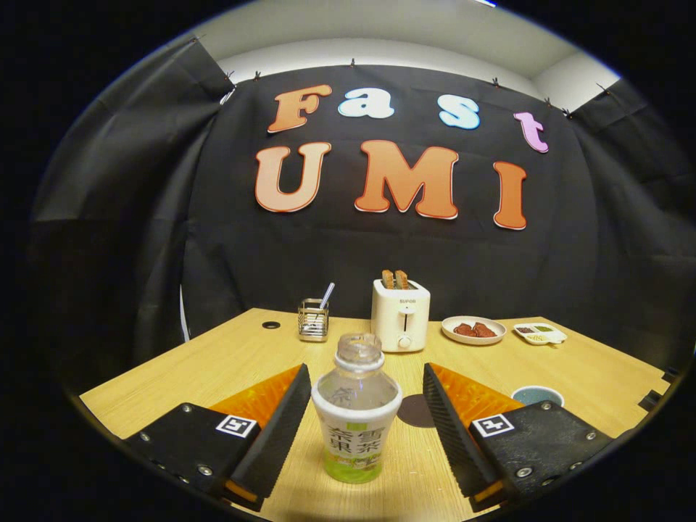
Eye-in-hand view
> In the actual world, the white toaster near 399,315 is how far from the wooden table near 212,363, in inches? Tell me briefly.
Somewhere around 16 inches.
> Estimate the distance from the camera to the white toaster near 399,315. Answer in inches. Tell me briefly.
18 inches.
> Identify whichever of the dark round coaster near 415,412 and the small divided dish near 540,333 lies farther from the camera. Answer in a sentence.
It would be the small divided dish.
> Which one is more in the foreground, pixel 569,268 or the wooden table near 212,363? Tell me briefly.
The wooden table near 212,363.
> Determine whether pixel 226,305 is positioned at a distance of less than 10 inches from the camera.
no
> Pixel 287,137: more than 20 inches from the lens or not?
yes
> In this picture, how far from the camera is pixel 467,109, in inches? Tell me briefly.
Looks like 29 inches.
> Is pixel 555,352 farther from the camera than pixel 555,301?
no
